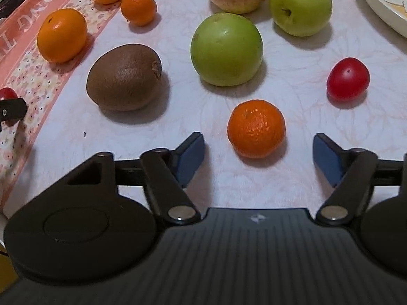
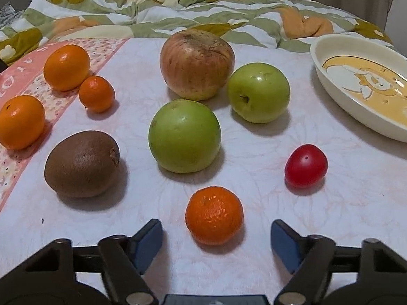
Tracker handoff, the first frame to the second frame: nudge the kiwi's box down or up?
Down.

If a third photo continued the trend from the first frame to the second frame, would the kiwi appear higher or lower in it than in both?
Lower.

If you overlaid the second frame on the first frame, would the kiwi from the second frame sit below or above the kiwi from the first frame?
Below.

